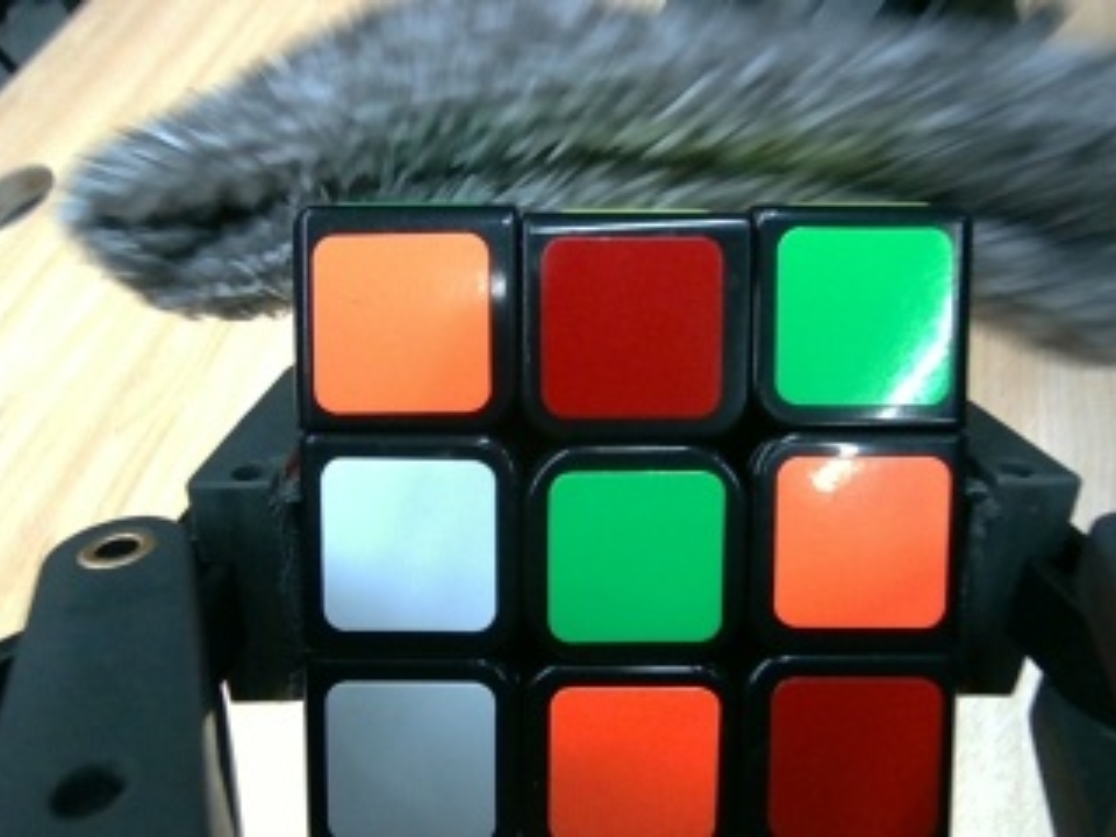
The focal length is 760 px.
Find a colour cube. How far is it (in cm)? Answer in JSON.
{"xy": [632, 399], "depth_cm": 7.2}
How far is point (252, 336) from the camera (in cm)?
29.7
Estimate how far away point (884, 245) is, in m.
0.07
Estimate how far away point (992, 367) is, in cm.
22.4
